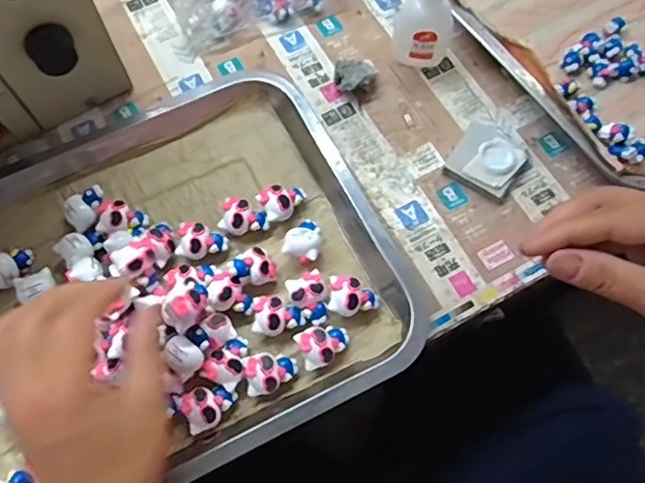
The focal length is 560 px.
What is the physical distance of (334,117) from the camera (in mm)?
462

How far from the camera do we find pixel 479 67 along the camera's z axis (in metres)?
0.478

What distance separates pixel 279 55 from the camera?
0.484 meters

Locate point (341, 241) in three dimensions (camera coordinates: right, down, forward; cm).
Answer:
(1.4, 0.0, 41.4)

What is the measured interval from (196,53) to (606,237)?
352 mm

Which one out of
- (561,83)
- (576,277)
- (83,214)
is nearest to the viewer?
(576,277)

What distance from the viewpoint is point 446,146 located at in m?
0.452

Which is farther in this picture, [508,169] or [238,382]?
[508,169]

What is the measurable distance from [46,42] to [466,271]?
0.331 m

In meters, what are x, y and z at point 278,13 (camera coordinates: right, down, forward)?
(-0.038, -0.199, 0.489)

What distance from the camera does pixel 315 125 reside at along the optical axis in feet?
1.428

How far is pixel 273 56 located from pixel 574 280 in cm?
30.6

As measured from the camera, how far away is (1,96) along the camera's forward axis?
402 millimetres

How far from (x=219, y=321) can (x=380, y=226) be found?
130 mm

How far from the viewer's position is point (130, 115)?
458mm

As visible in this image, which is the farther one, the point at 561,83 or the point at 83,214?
the point at 561,83

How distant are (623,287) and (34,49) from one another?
38.9 centimetres

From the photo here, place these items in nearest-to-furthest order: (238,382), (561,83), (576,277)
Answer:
(576,277)
(238,382)
(561,83)

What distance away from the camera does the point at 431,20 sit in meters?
0.440

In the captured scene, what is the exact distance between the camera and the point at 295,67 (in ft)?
1.572

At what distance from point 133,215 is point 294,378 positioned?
6.45 inches

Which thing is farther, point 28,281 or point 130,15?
point 130,15

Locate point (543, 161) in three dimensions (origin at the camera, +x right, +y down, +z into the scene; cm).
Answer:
(17.2, -6.2, 44.4)
